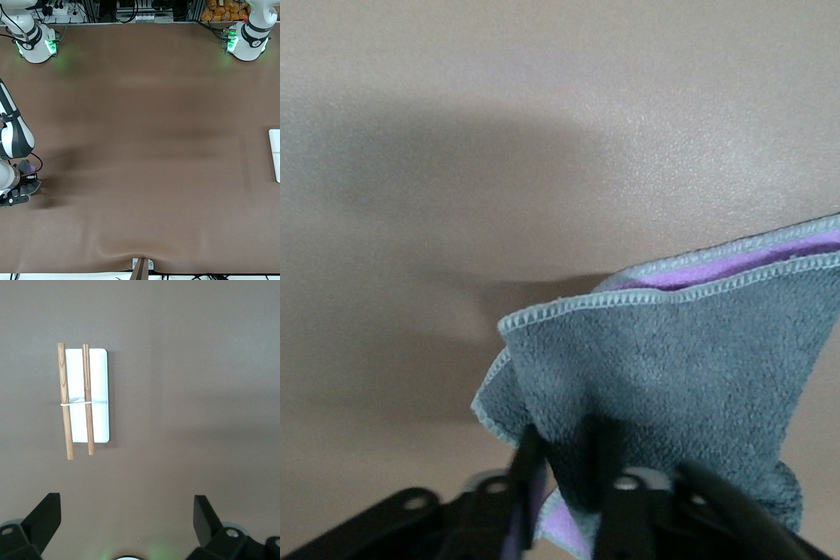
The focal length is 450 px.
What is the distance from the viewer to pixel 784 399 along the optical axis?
15.5 cm

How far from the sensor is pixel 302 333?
18.1 cm

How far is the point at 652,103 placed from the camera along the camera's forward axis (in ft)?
0.516

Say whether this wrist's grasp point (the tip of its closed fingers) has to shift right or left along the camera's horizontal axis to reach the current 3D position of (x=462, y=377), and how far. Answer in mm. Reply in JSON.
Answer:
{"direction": "left", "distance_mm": 42}

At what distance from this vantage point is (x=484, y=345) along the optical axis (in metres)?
0.181

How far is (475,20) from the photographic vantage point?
0.504 feet

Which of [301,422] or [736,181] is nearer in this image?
[736,181]

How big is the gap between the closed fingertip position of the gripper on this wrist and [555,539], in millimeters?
62

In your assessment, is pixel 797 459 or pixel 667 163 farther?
pixel 797 459

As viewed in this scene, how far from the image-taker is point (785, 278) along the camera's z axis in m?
0.154

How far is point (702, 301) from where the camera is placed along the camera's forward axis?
159 millimetres

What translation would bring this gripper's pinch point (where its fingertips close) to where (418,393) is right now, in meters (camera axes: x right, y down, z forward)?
(-0.060, -0.015, 0.022)

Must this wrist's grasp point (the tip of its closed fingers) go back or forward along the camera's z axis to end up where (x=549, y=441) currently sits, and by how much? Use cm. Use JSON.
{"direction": "back", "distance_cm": 1.9}

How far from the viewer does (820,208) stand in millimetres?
163

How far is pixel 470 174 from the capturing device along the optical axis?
0.542 feet

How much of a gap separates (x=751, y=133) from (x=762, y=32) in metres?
0.033

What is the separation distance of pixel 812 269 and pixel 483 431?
0.143 meters

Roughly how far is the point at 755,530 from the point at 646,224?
0.347 feet

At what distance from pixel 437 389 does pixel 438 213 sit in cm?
7.1

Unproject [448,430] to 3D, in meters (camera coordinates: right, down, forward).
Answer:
(-0.046, 0.062, 0.189)

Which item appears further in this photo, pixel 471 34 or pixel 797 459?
pixel 797 459

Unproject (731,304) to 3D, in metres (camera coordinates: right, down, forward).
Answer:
(0.062, 0.009, 0.158)

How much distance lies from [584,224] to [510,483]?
0.091m

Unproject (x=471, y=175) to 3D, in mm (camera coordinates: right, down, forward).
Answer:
(-31, -38, 165)

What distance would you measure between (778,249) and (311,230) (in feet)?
0.568
